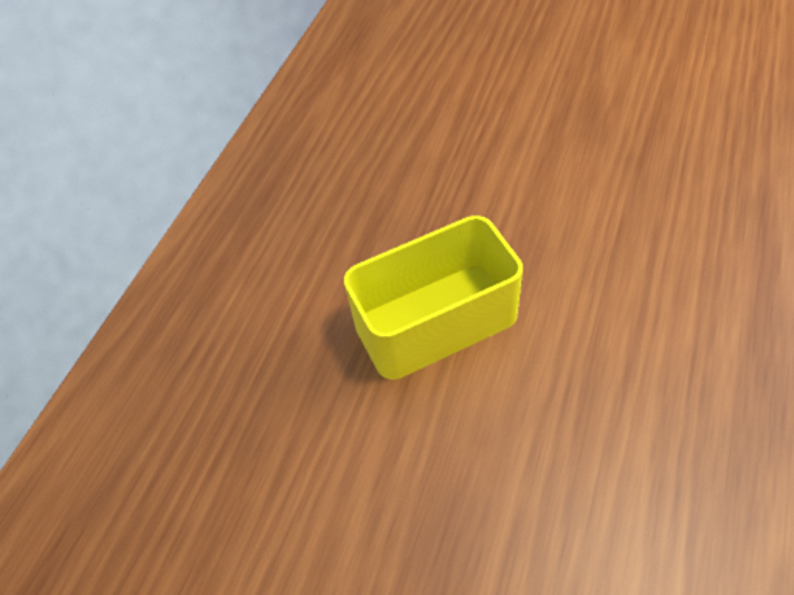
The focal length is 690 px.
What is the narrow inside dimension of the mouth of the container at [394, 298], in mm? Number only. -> 38
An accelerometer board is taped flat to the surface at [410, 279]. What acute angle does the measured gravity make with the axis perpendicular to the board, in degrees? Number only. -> 90
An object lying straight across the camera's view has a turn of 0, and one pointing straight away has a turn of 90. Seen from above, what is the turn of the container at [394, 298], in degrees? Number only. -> 26
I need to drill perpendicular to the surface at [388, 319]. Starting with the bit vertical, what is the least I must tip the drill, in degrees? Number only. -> 0
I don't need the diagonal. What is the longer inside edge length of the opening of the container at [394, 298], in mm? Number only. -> 70
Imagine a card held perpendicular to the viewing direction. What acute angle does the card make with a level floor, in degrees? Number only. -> 35
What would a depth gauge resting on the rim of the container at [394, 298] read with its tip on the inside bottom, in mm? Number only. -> 36
